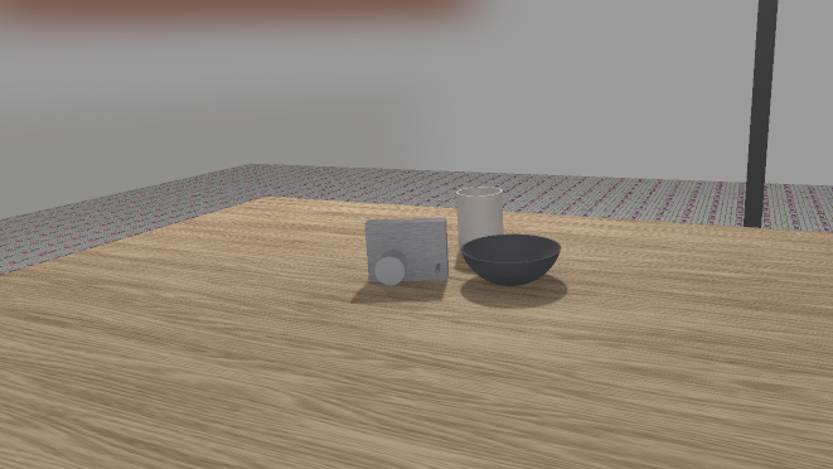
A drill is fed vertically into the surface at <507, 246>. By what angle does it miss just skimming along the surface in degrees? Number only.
30
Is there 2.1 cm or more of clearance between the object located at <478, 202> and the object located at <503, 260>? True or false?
True
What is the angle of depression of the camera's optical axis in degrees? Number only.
15
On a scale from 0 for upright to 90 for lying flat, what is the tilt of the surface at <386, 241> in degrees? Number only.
0
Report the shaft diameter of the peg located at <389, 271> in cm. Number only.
4.1
